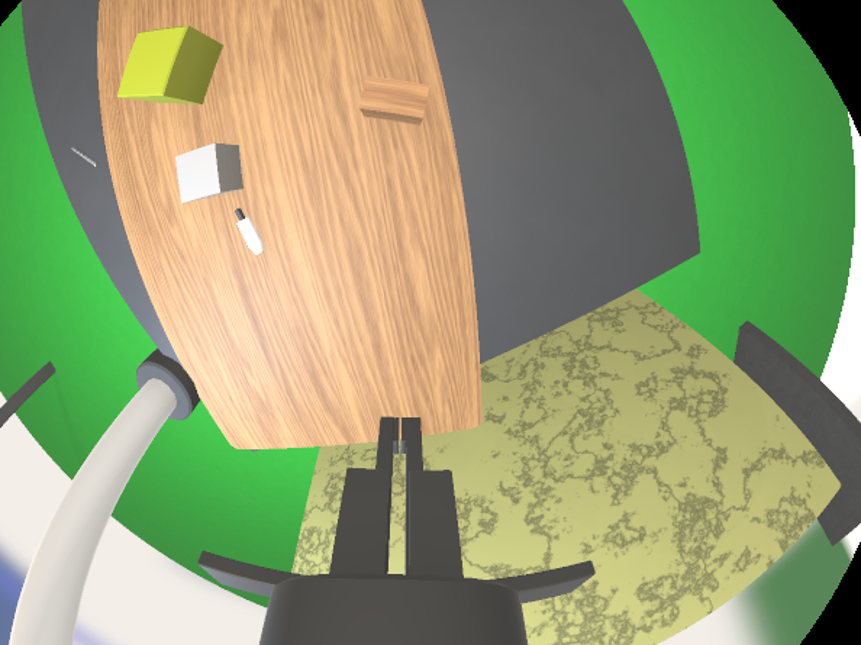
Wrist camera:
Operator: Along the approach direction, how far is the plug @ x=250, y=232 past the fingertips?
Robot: The plug @ x=250, y=232 is 12.1 cm ahead.
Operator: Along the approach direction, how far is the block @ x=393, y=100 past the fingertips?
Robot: The block @ x=393, y=100 is 10.1 cm ahead.
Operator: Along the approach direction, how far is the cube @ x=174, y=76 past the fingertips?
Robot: The cube @ x=174, y=76 is 7.9 cm ahead.
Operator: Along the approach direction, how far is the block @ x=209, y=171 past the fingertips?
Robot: The block @ x=209, y=171 is 9.2 cm ahead.
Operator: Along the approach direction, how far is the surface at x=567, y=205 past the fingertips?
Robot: The surface at x=567, y=205 is 13.6 cm ahead.
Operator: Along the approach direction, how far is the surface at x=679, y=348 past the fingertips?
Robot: The surface at x=679, y=348 is 15.2 cm ahead.
